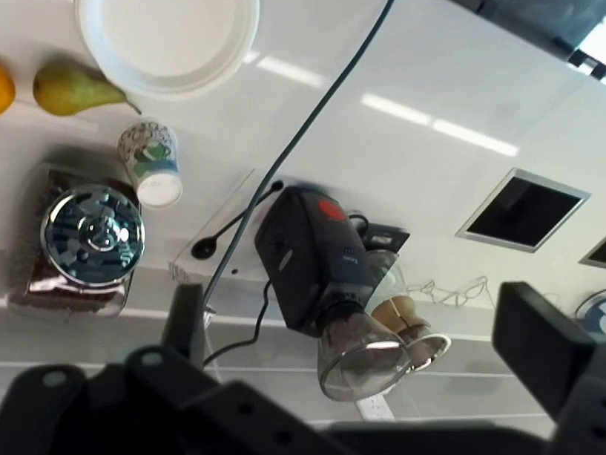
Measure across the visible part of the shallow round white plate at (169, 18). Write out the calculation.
True size ~ 21.7 cm
Opposite edges: (81, 33), (255, 33)
Size in pixels = 255 - 81 = 174 px
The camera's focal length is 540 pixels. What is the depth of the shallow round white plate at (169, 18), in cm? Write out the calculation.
Depth = focal length * true size / size in pixels = 540 * 21.7 / 174 = 67.3 cm
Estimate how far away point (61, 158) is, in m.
0.767
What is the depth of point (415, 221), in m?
1.095
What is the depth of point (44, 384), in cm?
10.4
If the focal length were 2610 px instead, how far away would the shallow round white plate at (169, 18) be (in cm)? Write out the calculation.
Depth = focal length * true size / size in pixels = 2610 * 21.7 / 174 = 325.5 cm
